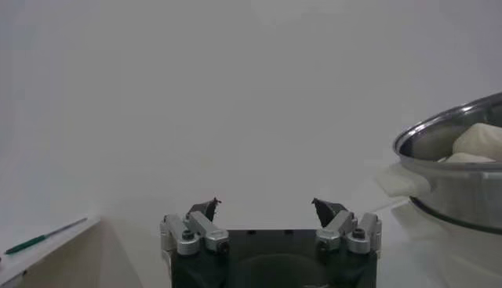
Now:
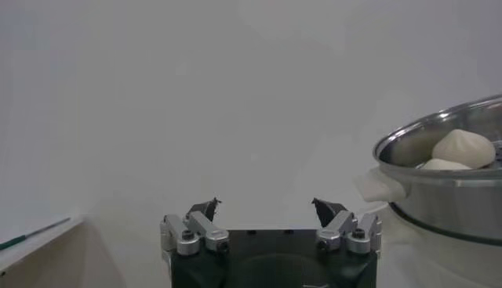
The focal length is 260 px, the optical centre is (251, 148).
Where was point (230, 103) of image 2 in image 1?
[243, 102]
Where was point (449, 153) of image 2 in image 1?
[472, 147]
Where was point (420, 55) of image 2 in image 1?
[436, 49]
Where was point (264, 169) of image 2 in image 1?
[278, 167]
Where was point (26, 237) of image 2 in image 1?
[45, 237]
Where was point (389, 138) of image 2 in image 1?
[409, 133]
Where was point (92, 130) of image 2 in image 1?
[107, 131]
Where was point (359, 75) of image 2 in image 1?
[373, 71]
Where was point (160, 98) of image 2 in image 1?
[173, 98]
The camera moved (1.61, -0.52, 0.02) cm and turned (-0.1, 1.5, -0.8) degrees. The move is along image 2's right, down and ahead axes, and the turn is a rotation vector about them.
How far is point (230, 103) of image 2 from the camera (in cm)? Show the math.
In image 1: (243, 102)
Lens distortion: small
Corrected for the turn = (243, 102) rotated by (0.1, -1.5, 0.8) degrees = (237, 101)
Disparity in x = 237 − 230 = 7 px, too small to triangulate
Depth by eye ≈ 62.0 cm
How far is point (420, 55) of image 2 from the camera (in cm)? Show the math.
In image 1: (436, 49)
Lens distortion: small
Corrected for the turn = (436, 49) rotated by (0.1, -1.5, 0.8) degrees = (427, 53)
Disparity in x = 427 − 420 = 7 px, too small to triangulate
Depth by eye ≈ 59.9 cm
